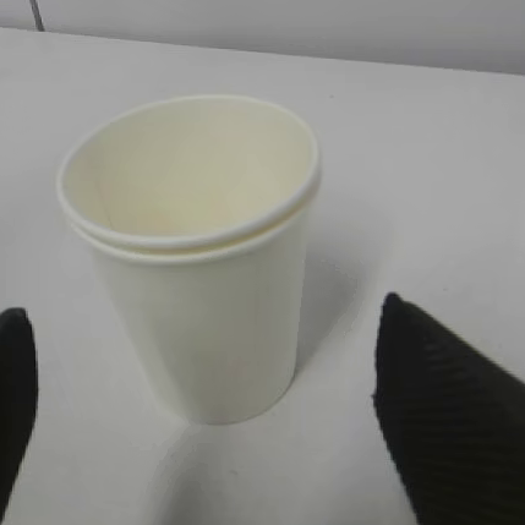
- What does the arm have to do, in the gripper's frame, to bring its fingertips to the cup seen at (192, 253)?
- 2mm left / 6mm up / 27mm forward.
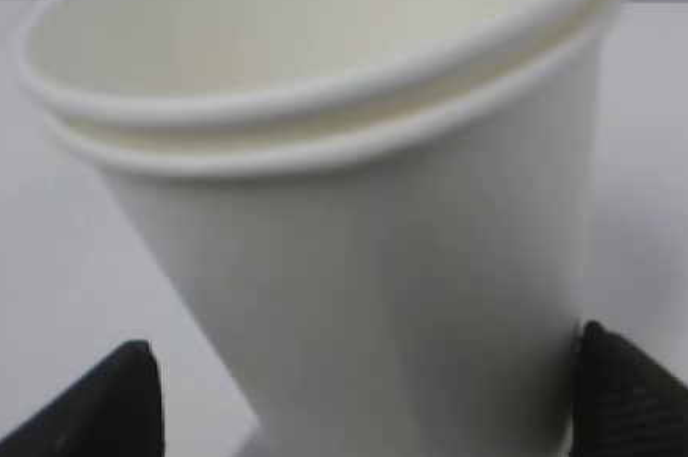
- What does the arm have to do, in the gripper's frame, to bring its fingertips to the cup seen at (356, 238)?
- 1mm left / 38mm up / 26mm back.
